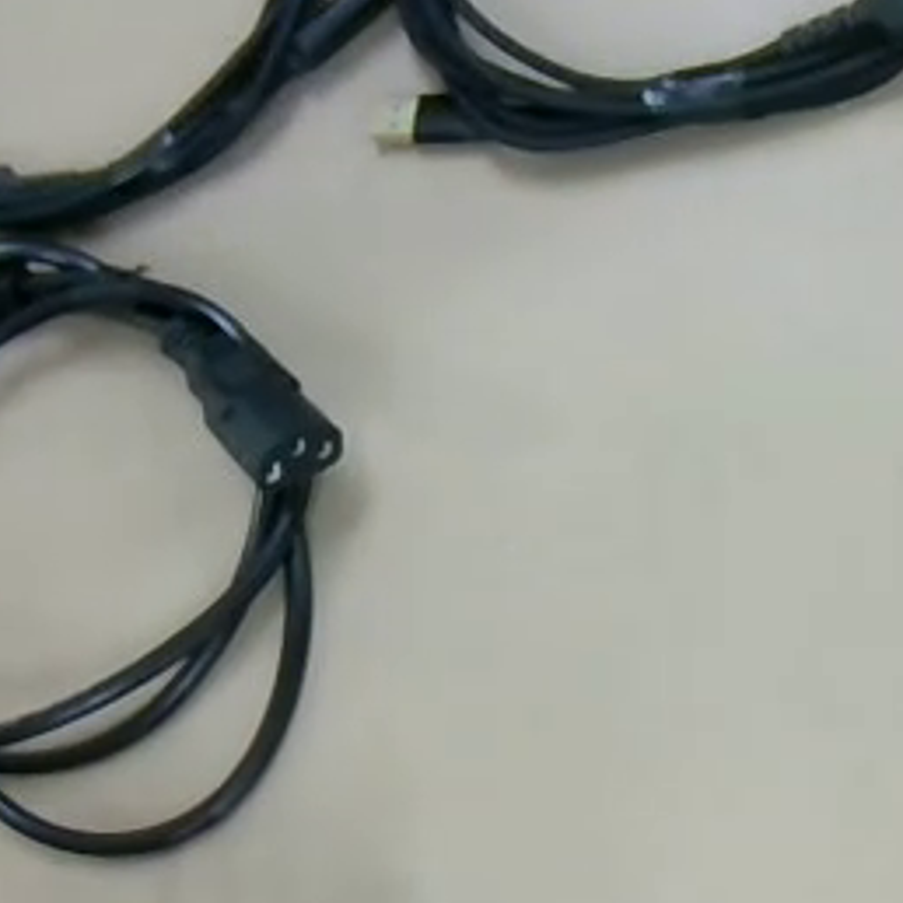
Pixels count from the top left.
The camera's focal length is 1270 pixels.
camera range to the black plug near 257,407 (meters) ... 0.29
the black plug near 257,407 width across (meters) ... 0.02
